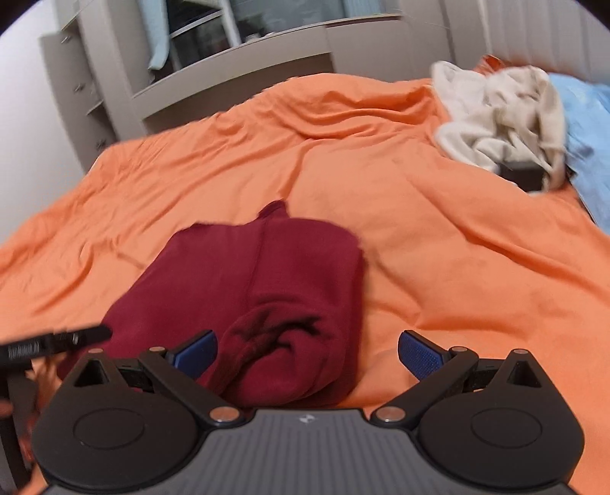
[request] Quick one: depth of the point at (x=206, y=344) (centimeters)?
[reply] 11.2 cm
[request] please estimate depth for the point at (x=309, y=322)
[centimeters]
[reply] 15.0 cm
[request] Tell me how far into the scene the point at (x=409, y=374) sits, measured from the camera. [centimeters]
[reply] 15.7 cm
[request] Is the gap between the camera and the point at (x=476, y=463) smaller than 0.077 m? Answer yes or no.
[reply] Yes
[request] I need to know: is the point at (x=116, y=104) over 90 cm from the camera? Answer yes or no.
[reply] Yes
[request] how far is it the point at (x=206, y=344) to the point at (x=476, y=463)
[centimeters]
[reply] 10.7 cm
